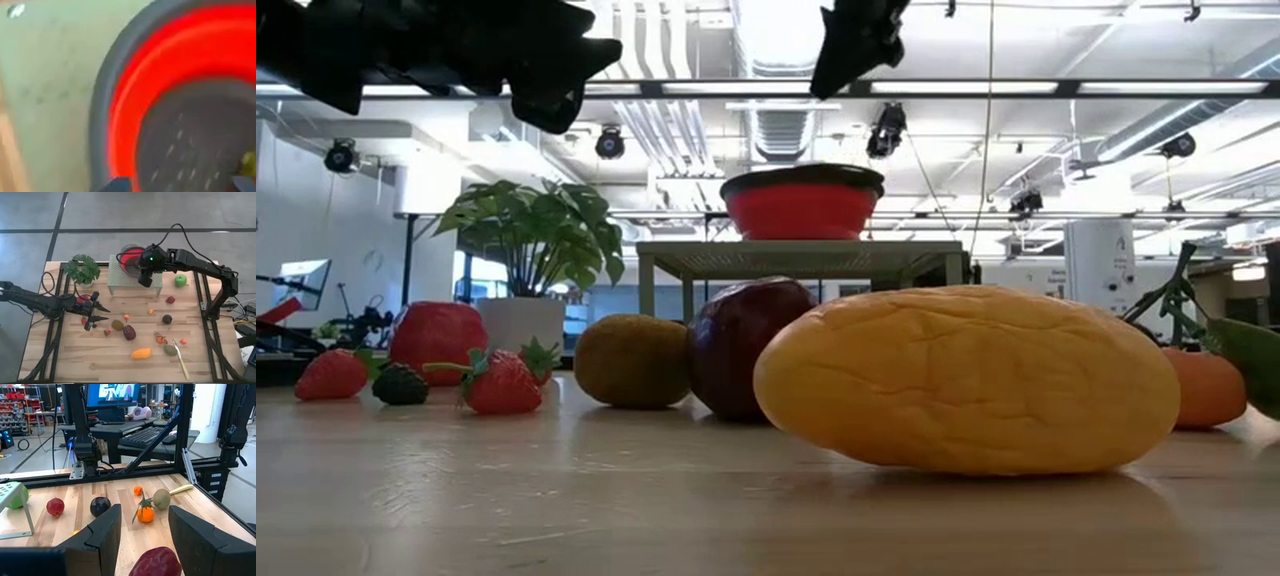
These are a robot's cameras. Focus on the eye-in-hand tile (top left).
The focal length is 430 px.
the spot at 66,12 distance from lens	313 mm
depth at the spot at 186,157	282 mm
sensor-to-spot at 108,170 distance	189 mm
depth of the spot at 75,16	313 mm
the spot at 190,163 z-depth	281 mm
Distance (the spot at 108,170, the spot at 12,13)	163 mm
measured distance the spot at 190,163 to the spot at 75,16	132 mm
